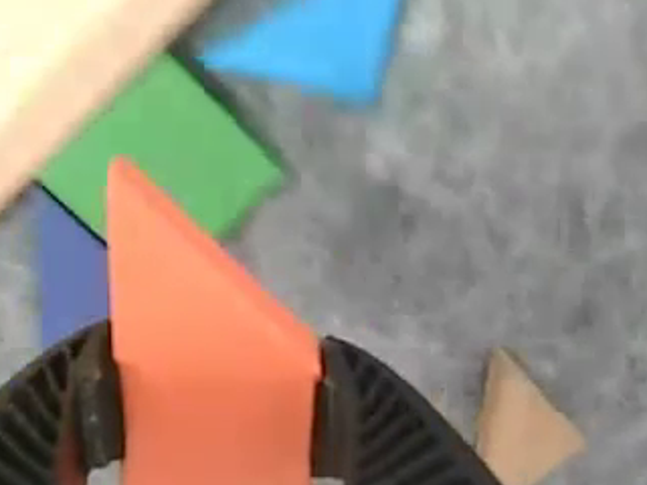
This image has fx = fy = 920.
[request] Give me the range from the camera to the blue triangle @ (338, 35). (in cm) Digits only.
[reply] 18.1
[request] Say which is nearer to the lens: the orange parallelogram @ (207, 423) or the point at (120, 23).
[reply] orange parallelogram @ (207, 423)
[request] What distance separates the point at (77, 184) from the camera? (in cm) Digits only.
[reply] 18.1
[request] So how far away from us is the point at (435, 53) in this picture? (in cm) Digits only.
[reply] 19.4
[request] How far are the orange parallelogram @ (207, 423) and the point at (77, 33) from each other? (in cm) Digits only.
[reply] 8.7
[request] camera to the point at (43, 41) distance pls
(in cm) Digits only.
[reply] 17.4
[request] Please compare the point at (77, 33) and the point at (528, 344) and say which is nearer to the camera.
[reply] point at (77, 33)
[request] What's the distance between the blue triangle @ (338, 35) and the point at (45, 142)? (in cm) Digits only.
[reply] 6.2
